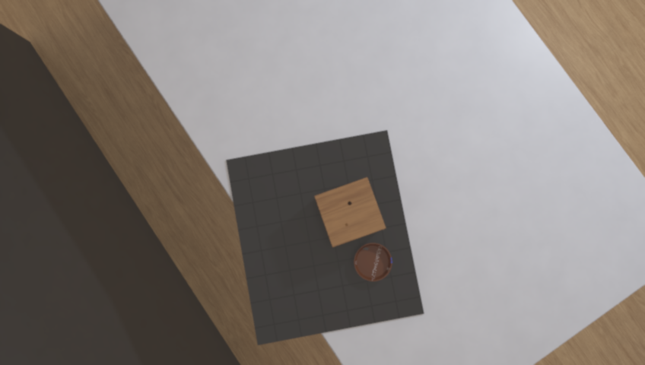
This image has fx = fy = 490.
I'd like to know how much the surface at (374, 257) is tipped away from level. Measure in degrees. 0
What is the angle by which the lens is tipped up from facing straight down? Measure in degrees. 5
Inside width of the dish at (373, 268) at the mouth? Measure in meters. 0.060
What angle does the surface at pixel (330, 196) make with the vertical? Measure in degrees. 90
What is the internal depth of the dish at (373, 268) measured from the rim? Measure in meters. 0.011
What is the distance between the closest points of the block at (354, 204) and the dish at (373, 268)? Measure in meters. 0.016
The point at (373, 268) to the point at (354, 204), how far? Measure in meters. 0.127
